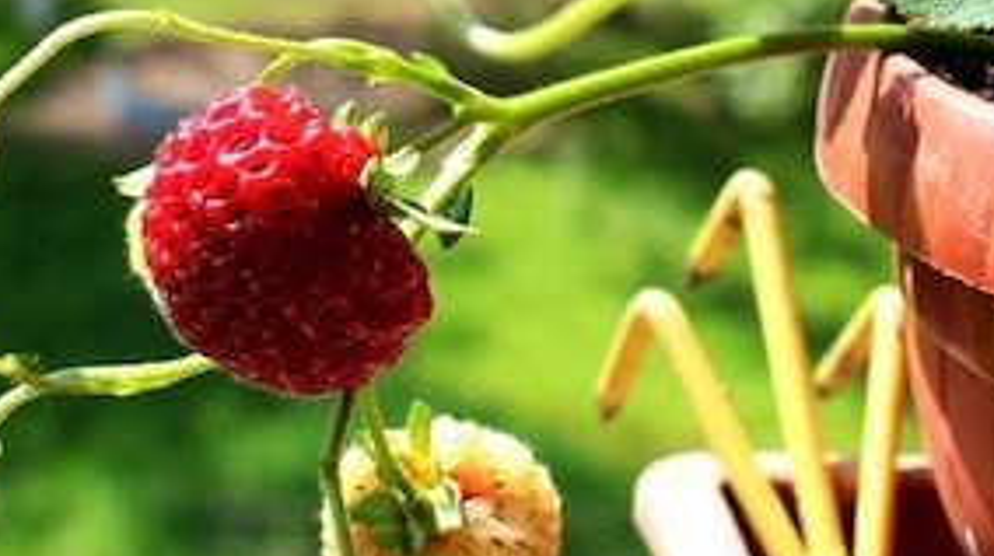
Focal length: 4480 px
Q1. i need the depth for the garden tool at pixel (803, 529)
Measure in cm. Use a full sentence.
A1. Measured from the camera, the garden tool at pixel (803, 529) is 54.6 centimetres away.

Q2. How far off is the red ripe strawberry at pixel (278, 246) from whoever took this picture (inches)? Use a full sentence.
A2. In this image, the depth of the red ripe strawberry at pixel (278, 246) is roughly 17.3 inches.

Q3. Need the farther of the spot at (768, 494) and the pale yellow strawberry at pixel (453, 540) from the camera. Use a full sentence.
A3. Comparing the pale yellow strawberry at pixel (453, 540) and the spot at (768, 494), the more distant object is the spot at (768, 494).

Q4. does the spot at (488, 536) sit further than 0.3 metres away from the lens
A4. Yes

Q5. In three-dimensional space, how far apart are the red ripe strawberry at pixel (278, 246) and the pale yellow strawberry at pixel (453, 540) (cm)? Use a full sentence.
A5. Going straight from the red ripe strawberry at pixel (278, 246) to the pale yellow strawberry at pixel (453, 540) covers 4.3 centimetres.

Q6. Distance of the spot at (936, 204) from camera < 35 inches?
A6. Yes

